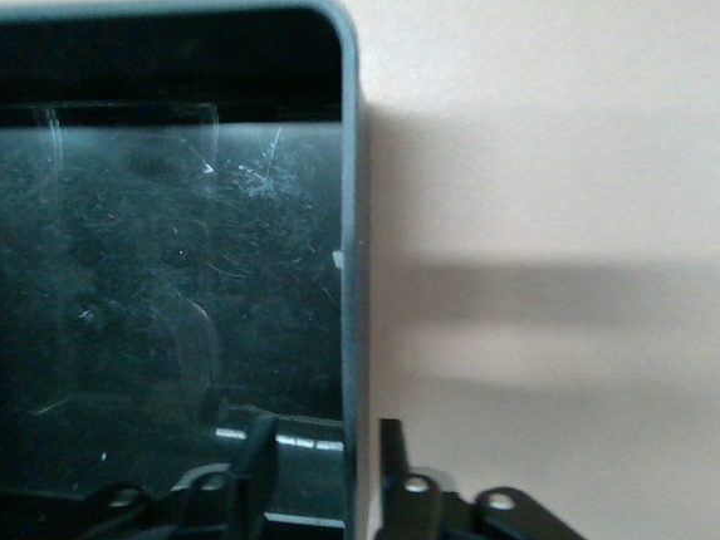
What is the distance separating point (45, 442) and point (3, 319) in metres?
0.069

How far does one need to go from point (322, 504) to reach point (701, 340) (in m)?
0.191

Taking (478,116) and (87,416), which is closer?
(478,116)

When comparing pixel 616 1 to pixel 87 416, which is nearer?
pixel 616 1

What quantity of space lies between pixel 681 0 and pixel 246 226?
0.203 metres

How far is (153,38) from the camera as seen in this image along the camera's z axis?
5.85 inches

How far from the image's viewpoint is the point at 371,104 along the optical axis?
216mm

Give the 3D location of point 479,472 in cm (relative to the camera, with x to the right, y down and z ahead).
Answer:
(5.8, 9.9, 23.5)

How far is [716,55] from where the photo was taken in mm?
192

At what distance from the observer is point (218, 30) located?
0.463 ft

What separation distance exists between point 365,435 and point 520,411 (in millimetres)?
74

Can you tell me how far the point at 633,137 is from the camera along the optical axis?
0.201 m

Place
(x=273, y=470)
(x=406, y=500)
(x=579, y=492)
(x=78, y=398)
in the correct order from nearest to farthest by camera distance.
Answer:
(x=406, y=500) < (x=273, y=470) < (x=579, y=492) < (x=78, y=398)

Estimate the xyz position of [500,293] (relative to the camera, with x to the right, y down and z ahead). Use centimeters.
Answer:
(6.4, 1.1, 21.9)

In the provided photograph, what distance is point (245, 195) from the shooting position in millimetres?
225

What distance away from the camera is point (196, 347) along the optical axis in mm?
239

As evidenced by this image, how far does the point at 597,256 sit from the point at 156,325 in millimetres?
210

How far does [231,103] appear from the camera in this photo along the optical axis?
0.720ft

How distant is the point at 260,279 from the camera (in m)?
0.230

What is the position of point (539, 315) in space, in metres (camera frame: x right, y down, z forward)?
(0.081, 0.021, 0.218)

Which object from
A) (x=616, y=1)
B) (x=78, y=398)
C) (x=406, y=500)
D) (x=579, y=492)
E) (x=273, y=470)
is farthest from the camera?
(x=78, y=398)

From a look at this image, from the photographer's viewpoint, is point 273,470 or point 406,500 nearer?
point 406,500

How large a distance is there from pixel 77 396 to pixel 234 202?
0.443 feet
